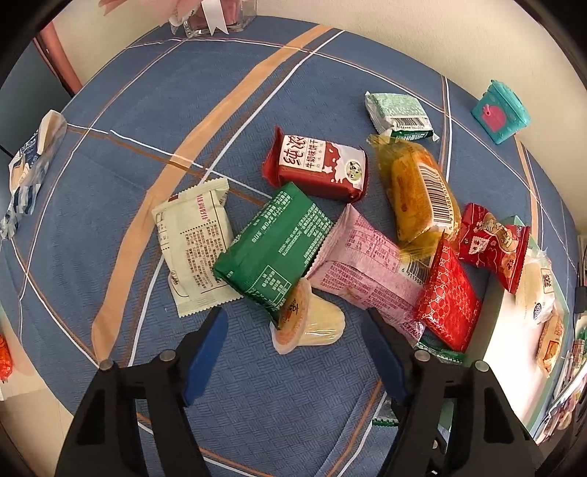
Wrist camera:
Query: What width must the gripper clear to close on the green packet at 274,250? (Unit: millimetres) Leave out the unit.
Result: 43
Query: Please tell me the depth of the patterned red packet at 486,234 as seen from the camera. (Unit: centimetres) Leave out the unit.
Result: 13.8
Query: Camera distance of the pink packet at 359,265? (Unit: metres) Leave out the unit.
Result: 0.127
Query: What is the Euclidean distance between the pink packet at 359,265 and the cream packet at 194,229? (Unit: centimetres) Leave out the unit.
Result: 10.8
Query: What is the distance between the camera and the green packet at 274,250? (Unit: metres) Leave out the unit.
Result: 0.127
